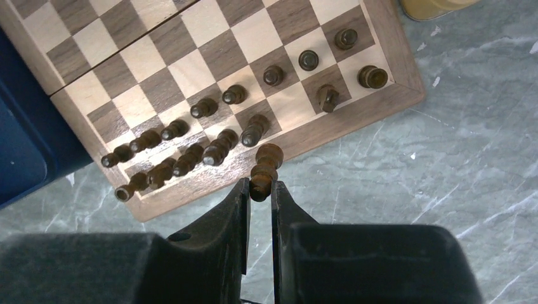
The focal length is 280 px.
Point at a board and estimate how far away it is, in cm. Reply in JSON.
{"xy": [208, 50], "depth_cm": 21.7}
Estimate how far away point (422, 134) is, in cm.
24.4
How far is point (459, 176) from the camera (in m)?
0.251
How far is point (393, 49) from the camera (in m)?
0.203
